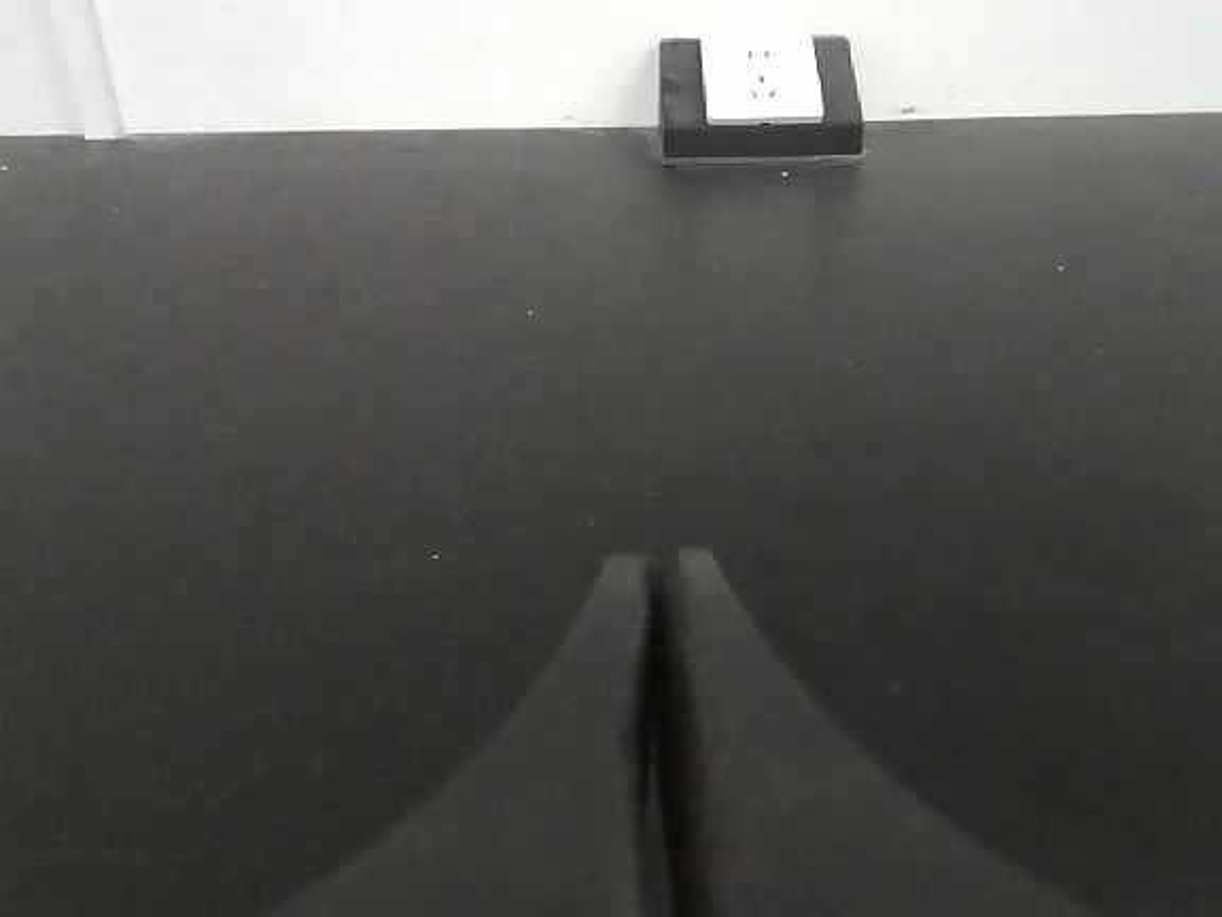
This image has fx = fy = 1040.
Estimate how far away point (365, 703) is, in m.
0.310
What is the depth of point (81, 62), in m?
0.802
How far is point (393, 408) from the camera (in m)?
0.459
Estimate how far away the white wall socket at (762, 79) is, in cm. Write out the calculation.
Actual size ≈ 8.8 cm
Opposite edges: (703, 81), (820, 78)
Apparent size = √((820 − 703)² + (81 − 78)²) = 117 px
Distance = focal length × actual size ÷ apparent size = 1040 × 8.8 ÷ 117 = 78.2 cm
